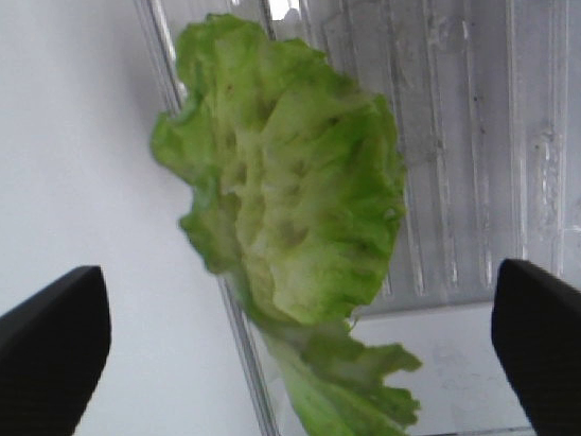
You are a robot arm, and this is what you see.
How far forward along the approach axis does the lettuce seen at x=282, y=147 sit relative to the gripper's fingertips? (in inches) 1.1 in or so.
